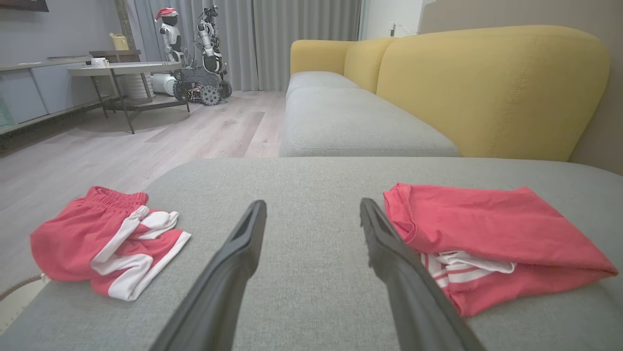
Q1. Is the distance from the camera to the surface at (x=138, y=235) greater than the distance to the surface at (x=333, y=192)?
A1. No

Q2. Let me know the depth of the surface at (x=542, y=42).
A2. 56.5 centimeters

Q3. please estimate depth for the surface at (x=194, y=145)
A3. 159.1 centimeters

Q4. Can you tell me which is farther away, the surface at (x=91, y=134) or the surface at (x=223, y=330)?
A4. The surface at (x=91, y=134)

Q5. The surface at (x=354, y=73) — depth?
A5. 219.1 centimeters

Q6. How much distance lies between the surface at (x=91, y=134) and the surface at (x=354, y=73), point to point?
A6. 219.5 centimeters

